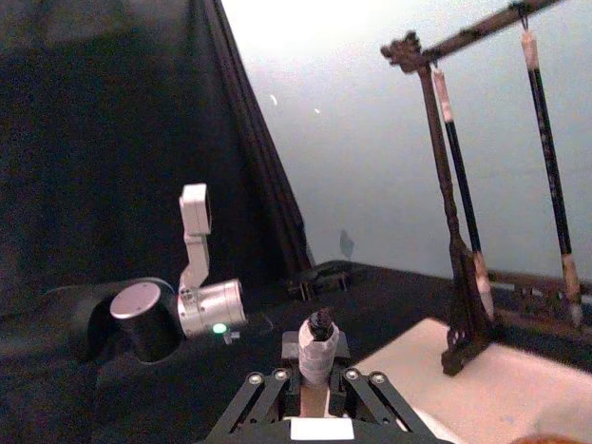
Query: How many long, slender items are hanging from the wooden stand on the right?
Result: There are two long, slender items hanging from the wooden stand.
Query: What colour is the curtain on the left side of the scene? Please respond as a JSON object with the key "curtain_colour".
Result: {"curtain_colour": "black"}
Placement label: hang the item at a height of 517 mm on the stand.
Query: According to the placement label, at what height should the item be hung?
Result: At 517 mm
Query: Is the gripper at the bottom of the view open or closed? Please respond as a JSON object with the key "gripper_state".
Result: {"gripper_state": "closed"}
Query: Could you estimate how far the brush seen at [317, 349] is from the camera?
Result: ~128 millimeters
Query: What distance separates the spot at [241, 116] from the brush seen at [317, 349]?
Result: ~1001 millimeters
